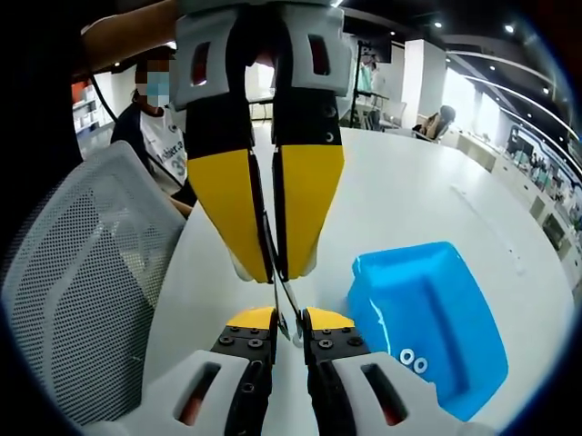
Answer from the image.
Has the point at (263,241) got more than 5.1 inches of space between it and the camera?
No
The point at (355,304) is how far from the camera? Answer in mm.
147 millimeters
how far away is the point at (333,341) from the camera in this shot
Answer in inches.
2.8 inches
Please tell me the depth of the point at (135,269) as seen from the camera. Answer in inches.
6.5 inches
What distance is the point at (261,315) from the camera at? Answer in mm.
92 millimeters
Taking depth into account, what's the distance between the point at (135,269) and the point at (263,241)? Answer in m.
0.209 meters
